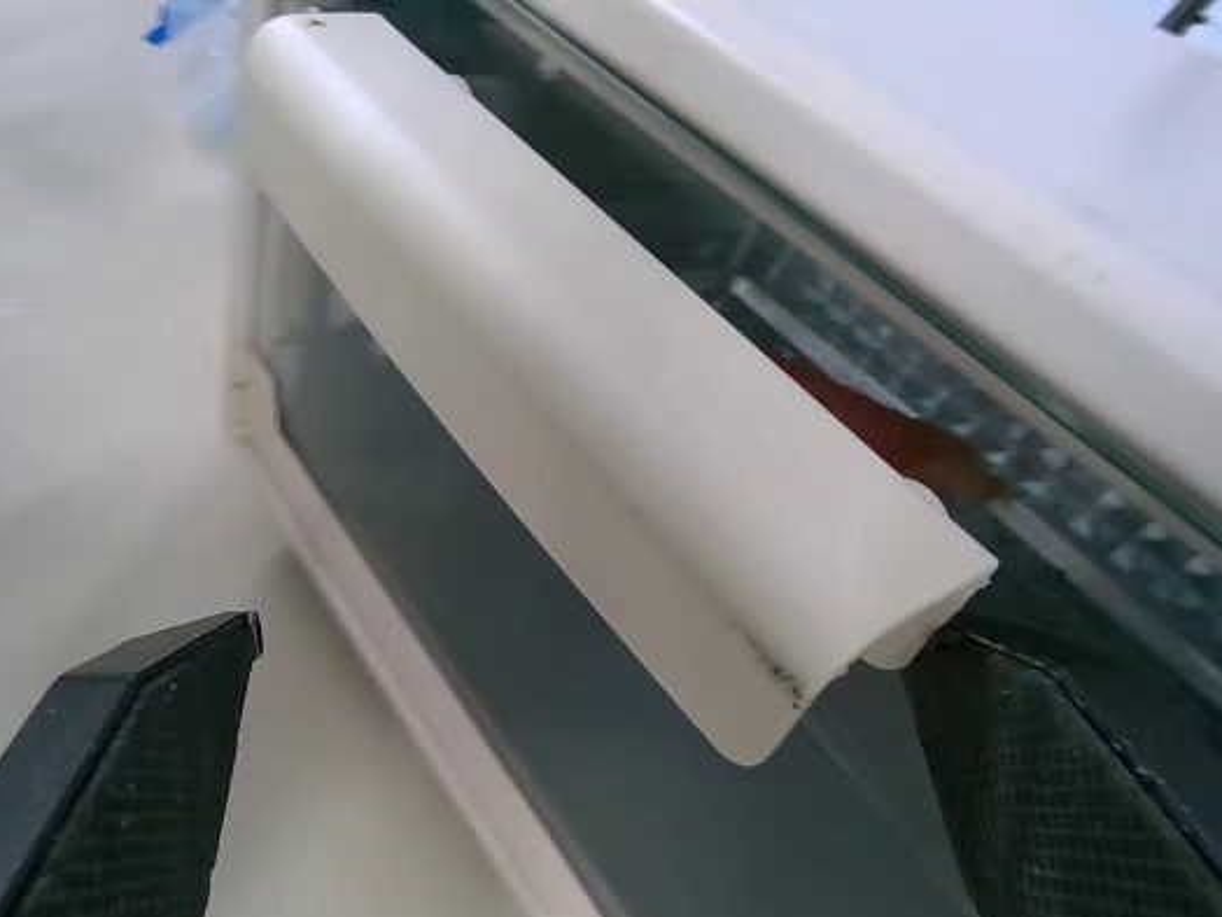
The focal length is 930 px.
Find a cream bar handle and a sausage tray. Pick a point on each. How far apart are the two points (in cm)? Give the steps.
Cream bar handle: pixel (574, 386), depth ~ 9.2 cm
Sausage tray: pixel (1073, 526), depth ~ 9.1 cm
Difference across the image ~ 5.1 cm
Depth difference = 9.2 - 9.1 = 0.1 cm
Straight-line distance = sqrt(difference across the image**2 + depth difference**2) = sqrt(5.1**2 + 0.1**2) = 5.1 cm
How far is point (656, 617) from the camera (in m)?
0.090
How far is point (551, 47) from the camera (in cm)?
12.8
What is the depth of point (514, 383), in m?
0.098
